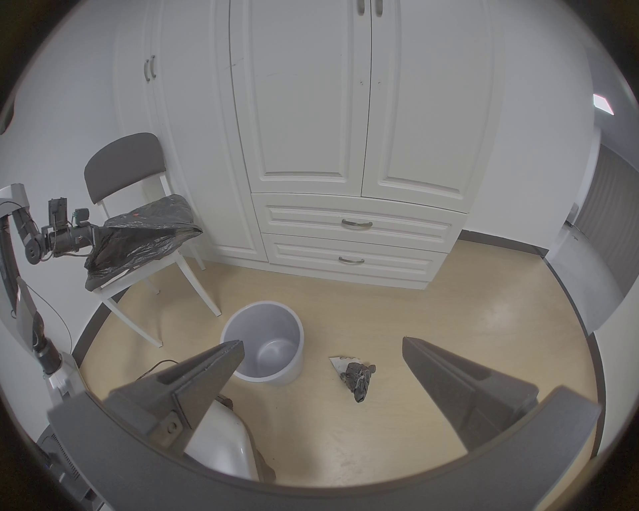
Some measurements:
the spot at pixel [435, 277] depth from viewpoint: 847 millimeters
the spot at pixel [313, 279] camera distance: 866 millimeters
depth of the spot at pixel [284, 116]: 410 millimeters
